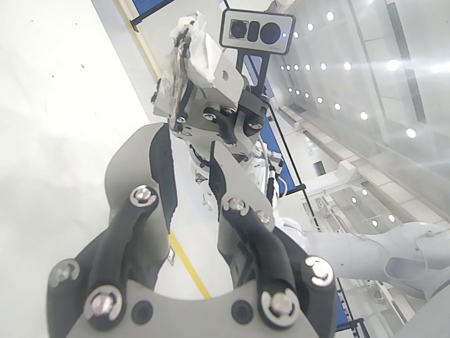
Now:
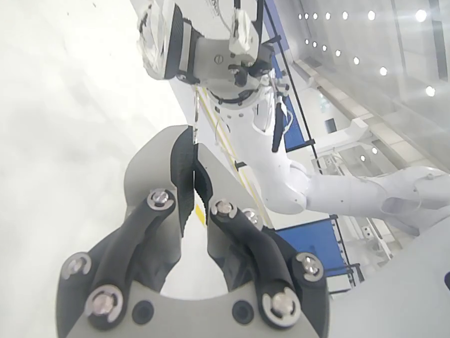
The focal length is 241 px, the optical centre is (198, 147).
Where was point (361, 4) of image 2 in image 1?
[337, 56]
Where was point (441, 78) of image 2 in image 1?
[420, 121]
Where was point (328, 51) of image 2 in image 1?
[310, 99]
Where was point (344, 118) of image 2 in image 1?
[332, 160]
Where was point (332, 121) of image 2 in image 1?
[320, 163]
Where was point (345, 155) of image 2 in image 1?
[336, 197]
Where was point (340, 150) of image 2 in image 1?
[331, 192]
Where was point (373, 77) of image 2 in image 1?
[355, 122]
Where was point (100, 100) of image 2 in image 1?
[80, 162]
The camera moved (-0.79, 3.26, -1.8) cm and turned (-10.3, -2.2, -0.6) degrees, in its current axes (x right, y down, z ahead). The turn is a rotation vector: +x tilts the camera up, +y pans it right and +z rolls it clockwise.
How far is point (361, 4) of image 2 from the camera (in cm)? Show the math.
Same point in image 1: (337, 56)
Lens distortion: too large to triangulate
Estimated depth ≈ 461.9 cm
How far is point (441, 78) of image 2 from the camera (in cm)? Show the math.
Same point in image 1: (420, 121)
Lens distortion: too large to triangulate
Estimated depth ≈ 350.4 cm
